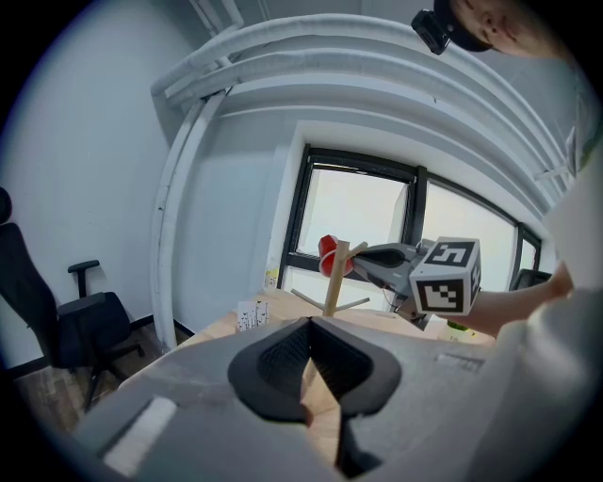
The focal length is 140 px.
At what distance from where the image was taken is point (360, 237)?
1.02m

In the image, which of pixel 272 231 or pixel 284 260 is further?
pixel 284 260

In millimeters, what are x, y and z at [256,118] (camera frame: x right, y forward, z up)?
(-341, 804, 915)

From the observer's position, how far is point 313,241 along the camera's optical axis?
109.3 centimetres

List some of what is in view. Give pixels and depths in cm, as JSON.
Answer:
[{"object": "mug tree", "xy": [335, 282], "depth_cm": 22.8}]

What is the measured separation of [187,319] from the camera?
941 mm

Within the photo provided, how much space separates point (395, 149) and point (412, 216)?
0.50 metres

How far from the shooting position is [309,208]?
3.565 feet

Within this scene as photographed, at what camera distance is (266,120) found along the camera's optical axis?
0.79 m

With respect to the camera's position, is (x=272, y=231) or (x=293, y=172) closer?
(x=272, y=231)

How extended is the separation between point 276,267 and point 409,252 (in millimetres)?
639

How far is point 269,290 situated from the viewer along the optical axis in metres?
0.73

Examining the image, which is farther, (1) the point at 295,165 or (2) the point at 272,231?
(1) the point at 295,165

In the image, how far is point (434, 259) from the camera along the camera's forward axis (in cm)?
13.4

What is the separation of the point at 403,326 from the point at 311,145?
1340 mm

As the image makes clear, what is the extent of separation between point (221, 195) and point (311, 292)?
0.96 m

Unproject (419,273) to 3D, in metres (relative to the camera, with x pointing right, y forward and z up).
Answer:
(0.130, 0.132, -0.033)

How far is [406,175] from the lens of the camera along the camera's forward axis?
0.87 metres
